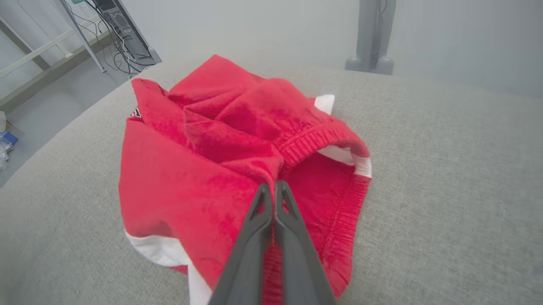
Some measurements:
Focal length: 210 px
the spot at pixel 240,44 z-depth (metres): 0.719
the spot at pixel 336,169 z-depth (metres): 0.173
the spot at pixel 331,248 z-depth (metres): 0.139
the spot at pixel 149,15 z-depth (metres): 0.846
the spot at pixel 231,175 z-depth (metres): 0.114
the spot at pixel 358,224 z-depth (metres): 0.152
